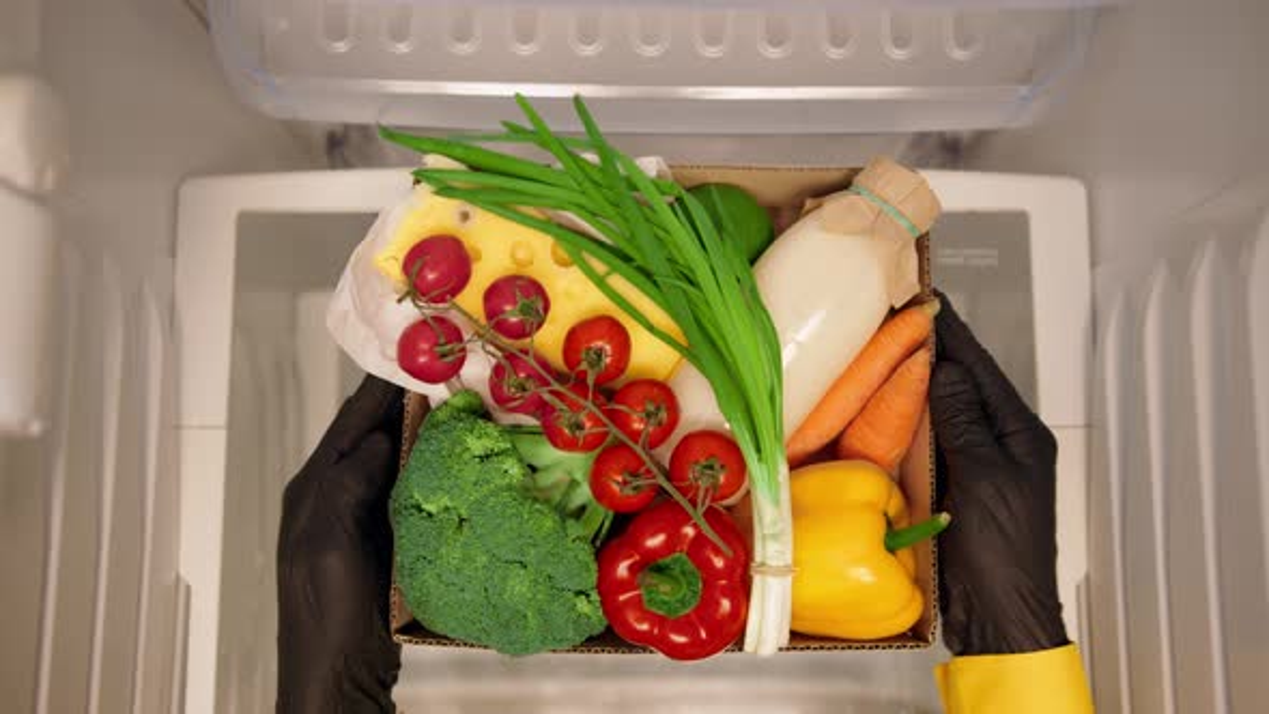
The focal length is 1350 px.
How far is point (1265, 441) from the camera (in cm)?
64.7
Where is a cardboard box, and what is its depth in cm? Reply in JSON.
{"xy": [908, 476], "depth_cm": 77.7}
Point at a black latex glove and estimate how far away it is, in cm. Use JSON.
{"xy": [994, 502], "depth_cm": 73.6}
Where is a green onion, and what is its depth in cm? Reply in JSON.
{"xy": [674, 282], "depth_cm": 68.1}
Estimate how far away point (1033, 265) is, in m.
0.821
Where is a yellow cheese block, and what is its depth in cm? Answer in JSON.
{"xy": [538, 265], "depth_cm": 70.5}
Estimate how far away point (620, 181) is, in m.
0.687
